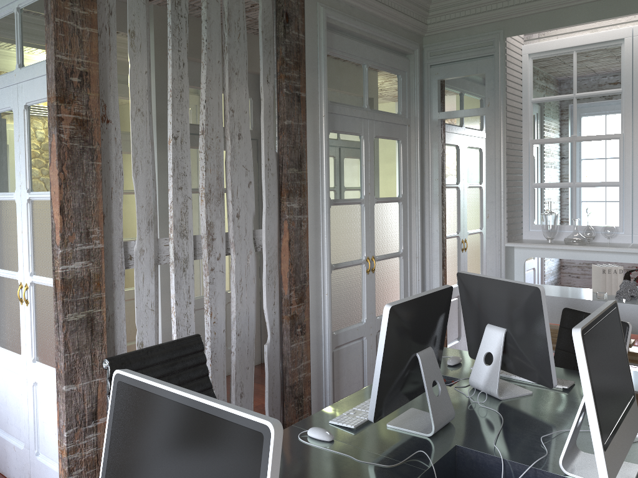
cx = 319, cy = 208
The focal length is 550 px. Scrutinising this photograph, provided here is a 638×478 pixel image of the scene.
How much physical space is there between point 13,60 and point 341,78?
187 centimetres

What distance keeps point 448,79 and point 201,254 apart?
8.20 feet

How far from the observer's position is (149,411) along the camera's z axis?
3.64ft

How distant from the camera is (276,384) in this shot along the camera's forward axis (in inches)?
121

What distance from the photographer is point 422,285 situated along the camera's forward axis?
431cm

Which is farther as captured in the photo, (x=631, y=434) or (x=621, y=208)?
(x=621, y=208)

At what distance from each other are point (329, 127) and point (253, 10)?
1396 mm

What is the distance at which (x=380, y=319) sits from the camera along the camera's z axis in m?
3.92

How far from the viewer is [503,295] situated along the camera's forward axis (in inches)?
90.0

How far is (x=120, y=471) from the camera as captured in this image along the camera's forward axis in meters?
1.14

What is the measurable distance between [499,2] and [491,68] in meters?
0.45

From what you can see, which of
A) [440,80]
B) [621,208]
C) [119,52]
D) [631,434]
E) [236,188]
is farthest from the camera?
[119,52]

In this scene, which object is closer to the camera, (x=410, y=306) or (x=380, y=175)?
(x=410, y=306)

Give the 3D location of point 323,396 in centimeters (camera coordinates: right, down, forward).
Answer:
(3, 114, 334)

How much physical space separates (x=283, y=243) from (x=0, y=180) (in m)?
1.62

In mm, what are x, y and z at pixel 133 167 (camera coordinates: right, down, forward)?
(-797, -173, 2363)

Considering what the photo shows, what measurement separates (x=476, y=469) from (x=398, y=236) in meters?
2.41

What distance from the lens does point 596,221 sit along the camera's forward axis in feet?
12.8

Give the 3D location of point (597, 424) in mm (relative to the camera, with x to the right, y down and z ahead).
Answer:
(734, 572, 1455)

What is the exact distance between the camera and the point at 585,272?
280 inches

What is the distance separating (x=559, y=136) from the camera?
4.03m

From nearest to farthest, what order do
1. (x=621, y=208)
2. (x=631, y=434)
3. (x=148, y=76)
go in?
(x=631, y=434), (x=148, y=76), (x=621, y=208)

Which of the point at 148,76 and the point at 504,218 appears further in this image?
the point at 504,218
